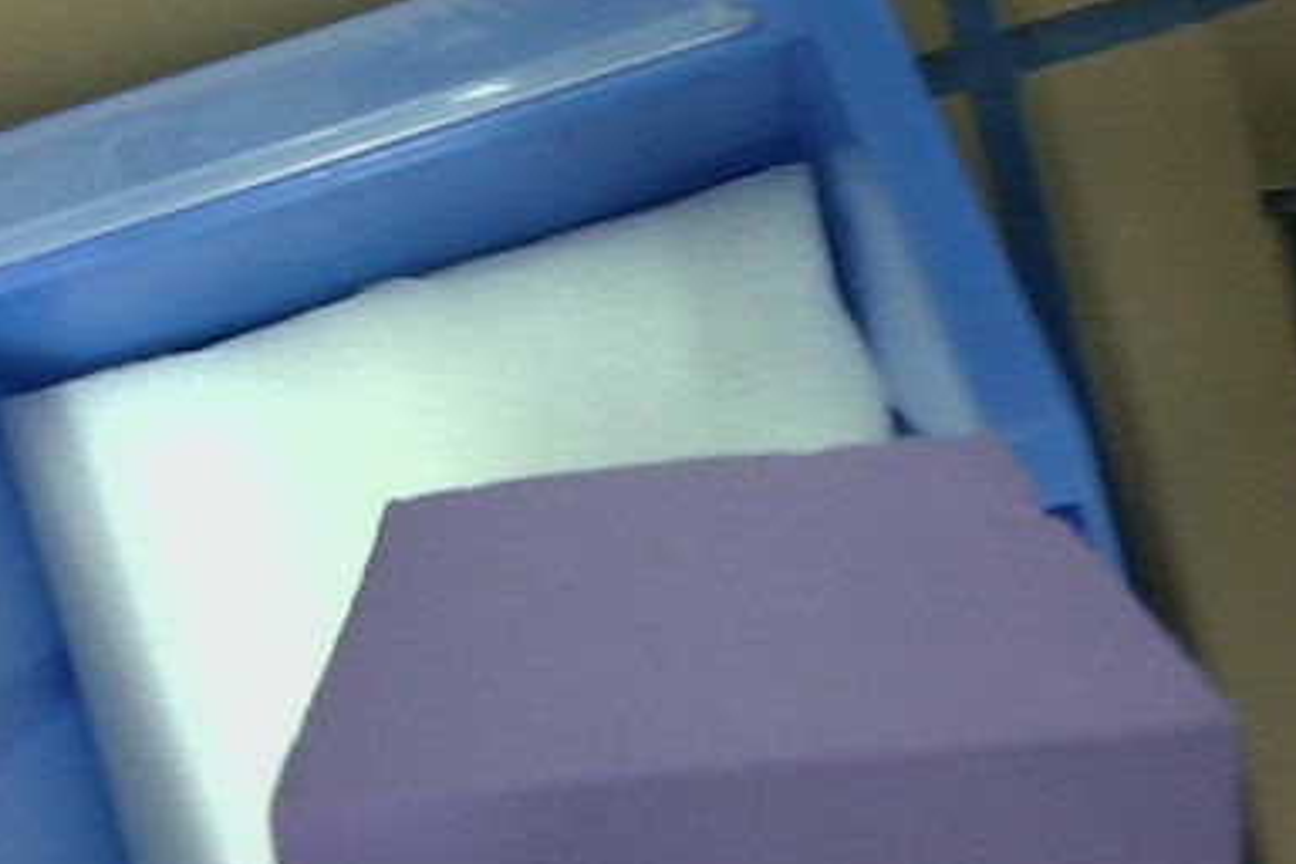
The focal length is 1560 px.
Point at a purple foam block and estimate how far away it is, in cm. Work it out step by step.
Position in the image: (592, 831)
Endpoints: (298, 744), (1233, 744)
Size in the image = 1233 − 298 = 935 px
Actual size ≈ 7.2 cm
Depth = focal length × actual size ÷ size in the image = 1560 × 7.2 ÷ 935 = 12.0 cm
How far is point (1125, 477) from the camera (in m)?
0.34
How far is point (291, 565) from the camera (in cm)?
31.6
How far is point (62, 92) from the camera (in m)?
0.35
